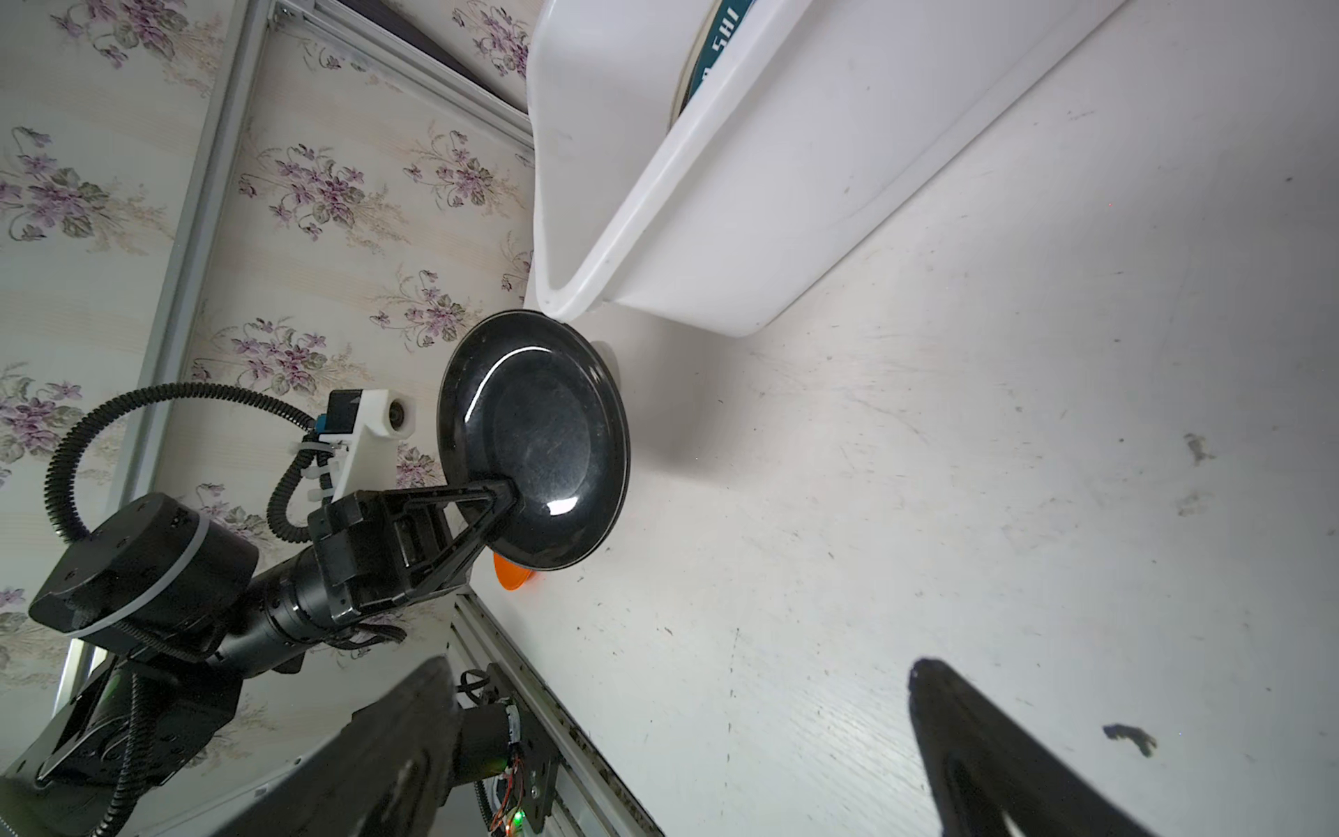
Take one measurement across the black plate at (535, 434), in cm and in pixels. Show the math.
True size ≈ 15.5 cm
Edge pixels: (466, 335), (605, 538)
Apparent size = sqrt((605 - 466)^2 + (538 - 335)^2) = 246 px
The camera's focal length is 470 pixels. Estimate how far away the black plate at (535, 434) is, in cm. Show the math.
Distance from the camera = focal length * true size / apparent size = 470 * 15.5 / 246 = 29.6 cm
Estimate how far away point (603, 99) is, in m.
0.397
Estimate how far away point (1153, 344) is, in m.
0.173
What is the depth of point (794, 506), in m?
0.284
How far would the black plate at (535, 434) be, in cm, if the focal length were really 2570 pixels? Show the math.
Distance from the camera = focal length * true size / apparent size = 2570 * 15.5 / 246 = 161.9 cm
